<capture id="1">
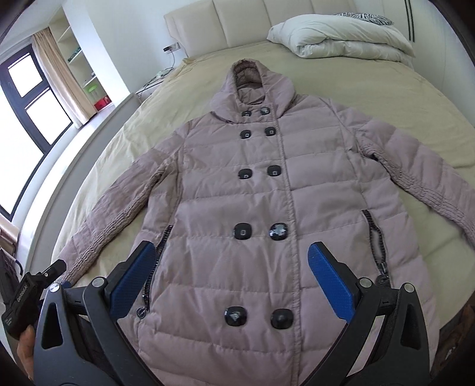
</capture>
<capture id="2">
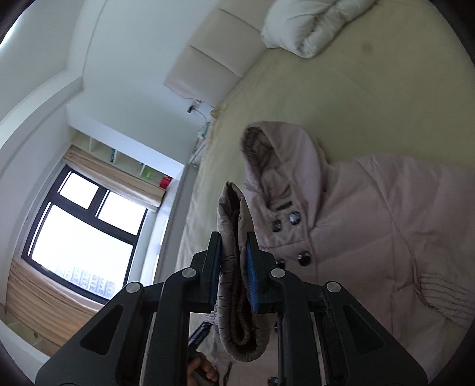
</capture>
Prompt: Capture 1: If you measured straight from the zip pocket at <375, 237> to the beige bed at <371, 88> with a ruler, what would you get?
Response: About 57.5 centimeters

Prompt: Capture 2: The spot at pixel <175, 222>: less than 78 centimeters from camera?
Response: No

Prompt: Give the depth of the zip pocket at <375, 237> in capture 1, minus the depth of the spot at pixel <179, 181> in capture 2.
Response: -168.5 centimeters

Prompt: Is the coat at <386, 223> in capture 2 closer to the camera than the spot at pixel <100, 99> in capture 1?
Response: Yes

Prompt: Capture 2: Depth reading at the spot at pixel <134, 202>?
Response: About 226.3 centimeters

